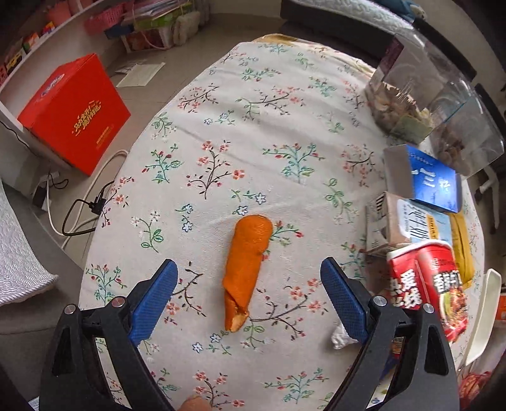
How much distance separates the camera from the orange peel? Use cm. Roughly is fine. 13
